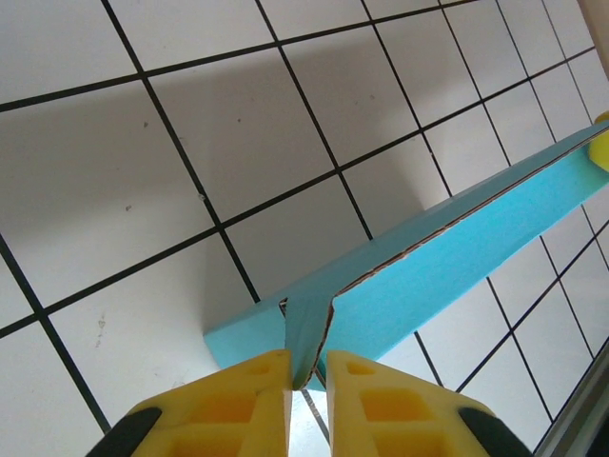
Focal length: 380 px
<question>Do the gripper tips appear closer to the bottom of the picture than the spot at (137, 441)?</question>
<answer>No.</answer>
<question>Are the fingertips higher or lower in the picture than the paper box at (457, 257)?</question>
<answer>In the picture, the fingertips appear lower than the paper box at (457, 257).</answer>
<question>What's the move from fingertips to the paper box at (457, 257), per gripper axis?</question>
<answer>0.05 m right, 0.00 m up and 0.05 m forward, gripper frame.</answer>
